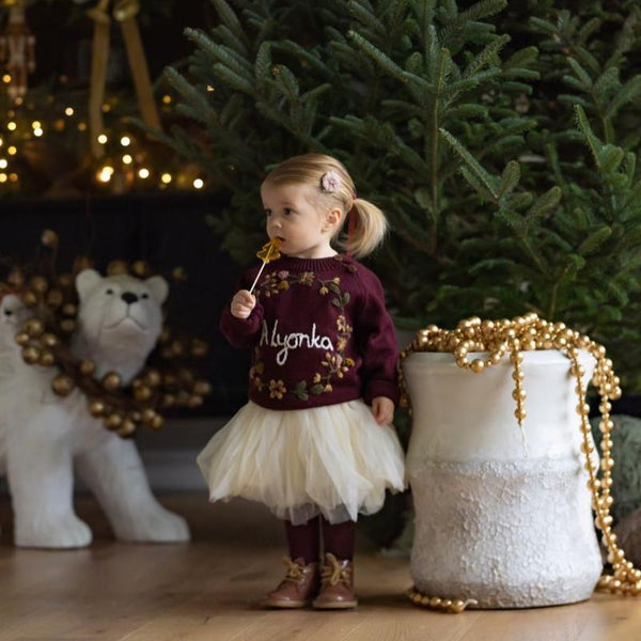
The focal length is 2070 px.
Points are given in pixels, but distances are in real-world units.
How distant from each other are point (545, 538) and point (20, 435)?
5.03ft

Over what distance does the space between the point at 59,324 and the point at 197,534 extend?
1.84 feet

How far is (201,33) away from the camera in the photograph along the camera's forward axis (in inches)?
145

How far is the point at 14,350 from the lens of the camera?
15.0ft

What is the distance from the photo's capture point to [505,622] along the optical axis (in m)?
3.15

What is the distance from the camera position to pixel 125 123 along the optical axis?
18.8ft

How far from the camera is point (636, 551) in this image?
3674 millimetres

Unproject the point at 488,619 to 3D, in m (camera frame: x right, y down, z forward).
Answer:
(0.26, 0.46, 3.19)

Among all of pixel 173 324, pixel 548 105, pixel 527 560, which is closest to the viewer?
pixel 527 560

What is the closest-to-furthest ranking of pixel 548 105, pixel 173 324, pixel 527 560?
pixel 527 560 → pixel 548 105 → pixel 173 324

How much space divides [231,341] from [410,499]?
3.08 ft

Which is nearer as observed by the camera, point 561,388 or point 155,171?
point 561,388

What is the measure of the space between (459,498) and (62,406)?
1399 mm

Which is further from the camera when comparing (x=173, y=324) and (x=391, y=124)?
(x=173, y=324)

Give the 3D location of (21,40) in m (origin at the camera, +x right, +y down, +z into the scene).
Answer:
(-0.84, -0.79, 5.80)

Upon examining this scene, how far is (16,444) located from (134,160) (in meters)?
1.53

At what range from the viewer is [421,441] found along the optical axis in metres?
3.41

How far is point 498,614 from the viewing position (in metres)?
3.24

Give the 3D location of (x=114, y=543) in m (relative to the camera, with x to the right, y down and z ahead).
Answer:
(-0.45, 0.48, 4.49)

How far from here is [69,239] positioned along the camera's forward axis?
18.8 ft

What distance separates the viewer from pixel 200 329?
559cm

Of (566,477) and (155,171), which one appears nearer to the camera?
(566,477)

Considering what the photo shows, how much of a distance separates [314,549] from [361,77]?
3.07 feet
